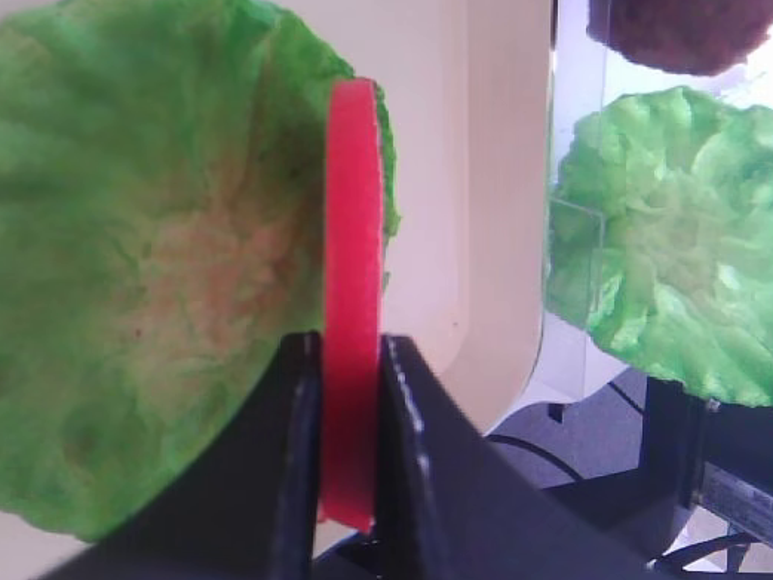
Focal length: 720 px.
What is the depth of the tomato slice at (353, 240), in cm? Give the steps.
Actual span ~ 6.5 cm
Edge pixels: (348, 525), (357, 79)
Apparent span = sqrt((357 - 348)**2 + (525 - 79)**2) = 446 px
Distance from the camera = focal length * actual span / apparent span = 720 * 6.5 / 446 = 10.5 cm
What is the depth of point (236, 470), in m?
0.08
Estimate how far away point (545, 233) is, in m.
0.23
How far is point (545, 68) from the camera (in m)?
0.20
